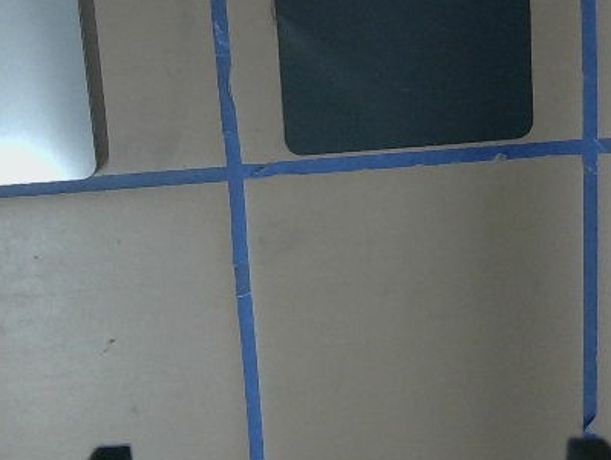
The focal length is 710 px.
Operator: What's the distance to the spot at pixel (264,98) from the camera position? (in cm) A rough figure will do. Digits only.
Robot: 46
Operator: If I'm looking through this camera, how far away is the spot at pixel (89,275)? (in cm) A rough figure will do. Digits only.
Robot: 48
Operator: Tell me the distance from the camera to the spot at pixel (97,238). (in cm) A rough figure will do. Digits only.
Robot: 47
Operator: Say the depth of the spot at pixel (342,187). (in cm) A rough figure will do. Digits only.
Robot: 47
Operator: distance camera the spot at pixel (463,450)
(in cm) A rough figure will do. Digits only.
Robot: 52
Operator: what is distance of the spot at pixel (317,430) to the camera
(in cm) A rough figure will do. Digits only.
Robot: 51
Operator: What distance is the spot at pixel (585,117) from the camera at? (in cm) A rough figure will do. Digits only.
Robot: 47
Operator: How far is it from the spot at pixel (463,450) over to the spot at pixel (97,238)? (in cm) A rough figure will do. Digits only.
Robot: 30
